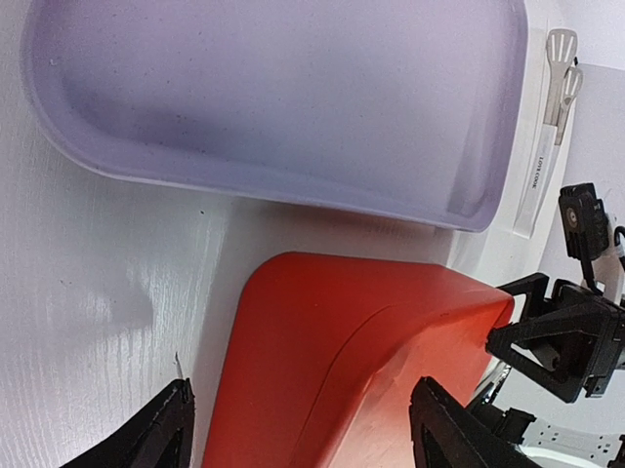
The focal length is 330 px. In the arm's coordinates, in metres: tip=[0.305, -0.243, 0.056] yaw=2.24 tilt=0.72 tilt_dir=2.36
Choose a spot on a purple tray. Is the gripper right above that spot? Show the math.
Purple tray: pixel (367, 106)
Where the gripper would land: (302, 399)
Gap right in the image ~ 0.074 m
Gap up in the image ~ 0.083 m
Image right, in the arm's axes = (cos(yaw), sin(yaw)) = (cos(2.24), sin(2.24)) = (-0.620, 0.784)
Image up, in the arm's axes = (-sin(yaw), cos(yaw)) = (-0.784, -0.620)
Move = gap right * image right + gap up * image up = 0.074 * (-0.620, 0.784) + 0.083 * (-0.784, -0.620) = (-0.111, 0.007) m
Target = tip + move = (0.305, -0.243) + (-0.111, 0.007) = (0.194, -0.236) m
Distance to move = sqrt((-0.111)**2 + 0.007**2) = 0.111 m
Lined up (within 0.02 m)? 0.111 >= 0.02, so no
